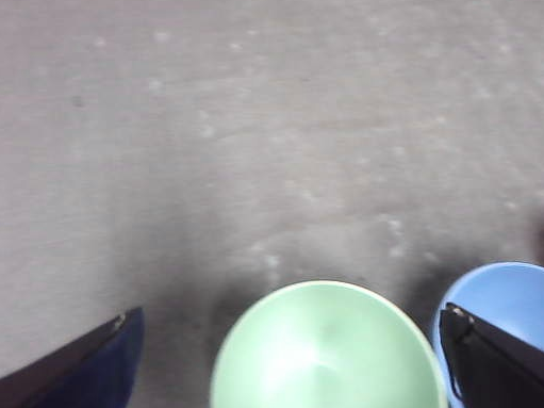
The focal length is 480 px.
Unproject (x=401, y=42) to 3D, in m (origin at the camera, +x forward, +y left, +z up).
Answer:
(0.598, -0.160, 0.199)

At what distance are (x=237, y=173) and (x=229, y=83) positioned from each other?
118 mm

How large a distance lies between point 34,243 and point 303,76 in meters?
0.33

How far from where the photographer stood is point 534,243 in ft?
1.52

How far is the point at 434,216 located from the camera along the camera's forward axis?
47.0cm

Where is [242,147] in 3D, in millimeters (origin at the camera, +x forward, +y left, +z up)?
(493, 30, 57)

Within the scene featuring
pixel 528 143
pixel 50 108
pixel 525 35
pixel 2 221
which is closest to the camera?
pixel 2 221

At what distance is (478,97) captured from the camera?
56.1cm

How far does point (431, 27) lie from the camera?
61.8 centimetres

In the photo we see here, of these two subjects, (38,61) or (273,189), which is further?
(38,61)

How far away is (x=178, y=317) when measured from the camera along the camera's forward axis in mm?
396

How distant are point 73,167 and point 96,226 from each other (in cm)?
6.8

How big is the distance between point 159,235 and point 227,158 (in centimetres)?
10.6

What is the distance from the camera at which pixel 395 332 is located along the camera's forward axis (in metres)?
0.34

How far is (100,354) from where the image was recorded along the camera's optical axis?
0.344 feet

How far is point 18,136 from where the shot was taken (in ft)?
1.56

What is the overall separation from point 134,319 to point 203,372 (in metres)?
0.27

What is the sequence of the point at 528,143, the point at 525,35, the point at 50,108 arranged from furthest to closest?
the point at 525,35, the point at 528,143, the point at 50,108

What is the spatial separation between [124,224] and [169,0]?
308 mm

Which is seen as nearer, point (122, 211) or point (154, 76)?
point (122, 211)

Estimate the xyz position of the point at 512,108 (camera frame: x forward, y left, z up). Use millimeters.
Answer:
(556, -279, 111)

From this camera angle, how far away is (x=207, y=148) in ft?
1.60
